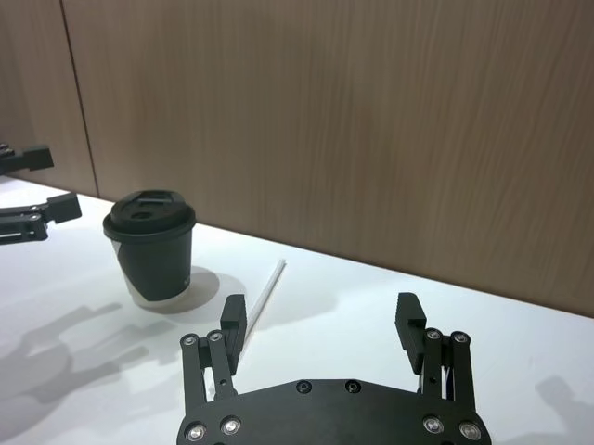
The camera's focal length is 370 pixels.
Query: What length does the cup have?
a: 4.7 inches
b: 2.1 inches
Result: a
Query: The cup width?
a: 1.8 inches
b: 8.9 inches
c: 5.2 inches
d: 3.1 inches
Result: d
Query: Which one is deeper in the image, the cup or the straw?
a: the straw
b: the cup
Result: a
